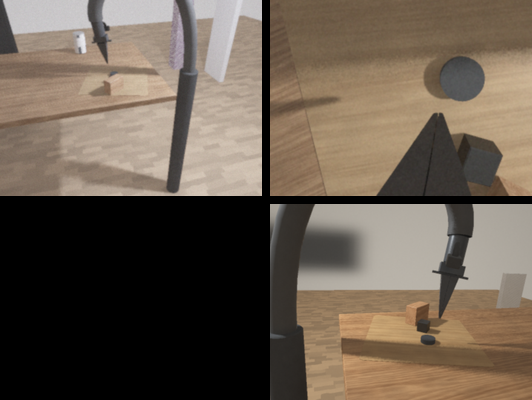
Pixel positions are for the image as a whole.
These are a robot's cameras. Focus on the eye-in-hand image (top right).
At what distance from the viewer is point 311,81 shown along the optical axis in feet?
0.701

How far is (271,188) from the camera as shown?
0.244 m

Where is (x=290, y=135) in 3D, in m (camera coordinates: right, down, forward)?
(-0.091, 0.031, 0.229)

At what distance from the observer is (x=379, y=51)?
201 mm

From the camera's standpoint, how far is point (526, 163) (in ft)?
0.701

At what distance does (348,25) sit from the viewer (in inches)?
7.81

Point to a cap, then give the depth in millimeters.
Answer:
[461,78], 187 millimeters

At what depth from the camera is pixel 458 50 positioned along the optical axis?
19.3 cm

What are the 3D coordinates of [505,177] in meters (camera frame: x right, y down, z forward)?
(0.107, 0.081, 0.220)

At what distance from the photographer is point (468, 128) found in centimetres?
21.1

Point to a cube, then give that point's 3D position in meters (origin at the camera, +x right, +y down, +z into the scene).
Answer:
[479, 159], at (0.066, 0.052, 0.185)

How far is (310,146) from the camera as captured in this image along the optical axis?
23.0 centimetres
